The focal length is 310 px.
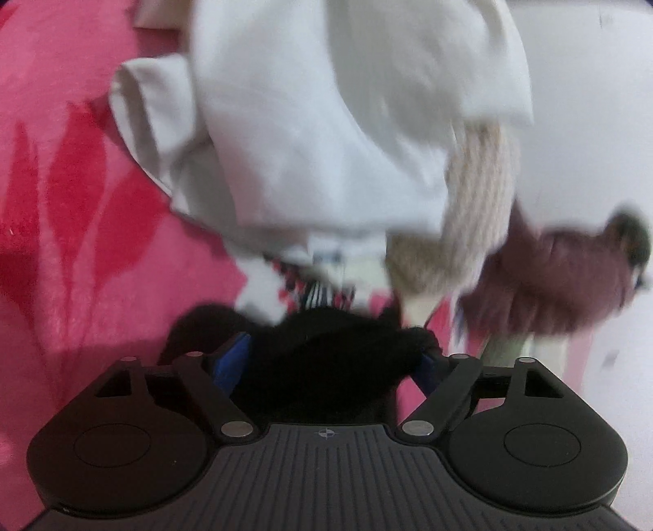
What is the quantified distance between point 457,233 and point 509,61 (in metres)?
0.155

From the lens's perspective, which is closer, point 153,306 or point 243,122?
point 243,122

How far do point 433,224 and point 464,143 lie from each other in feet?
0.262

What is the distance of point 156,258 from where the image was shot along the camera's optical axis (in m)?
0.137

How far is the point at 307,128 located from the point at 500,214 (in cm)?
20.4

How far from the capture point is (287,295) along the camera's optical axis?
0.213 meters

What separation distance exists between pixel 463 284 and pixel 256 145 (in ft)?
0.934

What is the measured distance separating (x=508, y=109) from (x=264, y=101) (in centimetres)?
12.9

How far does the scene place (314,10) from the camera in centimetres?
11.1

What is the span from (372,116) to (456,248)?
171mm

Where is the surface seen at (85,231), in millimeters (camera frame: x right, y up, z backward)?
(-110, 16, -105)

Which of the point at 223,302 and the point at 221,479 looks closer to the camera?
the point at 221,479

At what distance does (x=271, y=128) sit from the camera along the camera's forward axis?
0.367 ft

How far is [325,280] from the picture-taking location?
0.244 metres

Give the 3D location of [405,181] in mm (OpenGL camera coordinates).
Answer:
(37, 42, -141)

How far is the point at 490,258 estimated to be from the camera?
2.319 ft

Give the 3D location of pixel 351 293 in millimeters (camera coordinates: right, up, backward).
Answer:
(21, -23, -279)

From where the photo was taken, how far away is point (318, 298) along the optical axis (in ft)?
0.786

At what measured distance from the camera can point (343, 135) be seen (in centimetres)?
12.5

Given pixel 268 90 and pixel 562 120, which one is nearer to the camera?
pixel 268 90

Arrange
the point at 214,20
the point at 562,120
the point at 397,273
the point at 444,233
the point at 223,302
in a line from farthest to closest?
the point at 562,120, the point at 397,273, the point at 444,233, the point at 223,302, the point at 214,20

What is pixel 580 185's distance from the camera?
1173 mm

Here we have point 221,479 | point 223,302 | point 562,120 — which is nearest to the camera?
point 221,479
